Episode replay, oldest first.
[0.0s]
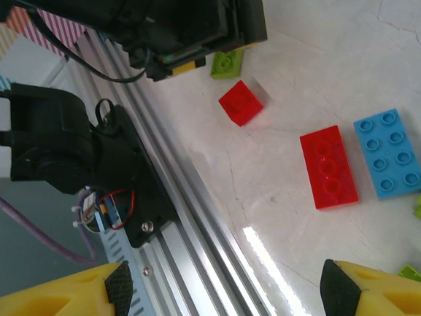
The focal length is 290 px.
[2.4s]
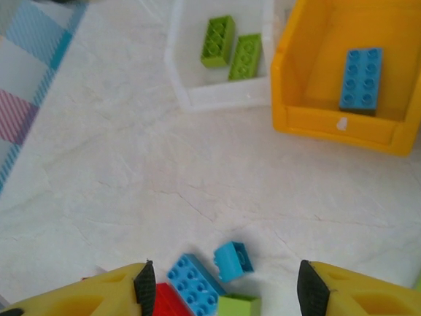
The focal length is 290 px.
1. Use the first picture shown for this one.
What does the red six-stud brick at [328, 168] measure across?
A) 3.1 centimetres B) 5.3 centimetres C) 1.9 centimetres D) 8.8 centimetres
A)
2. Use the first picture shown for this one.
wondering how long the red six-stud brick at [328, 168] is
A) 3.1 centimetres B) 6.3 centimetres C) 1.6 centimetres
B)
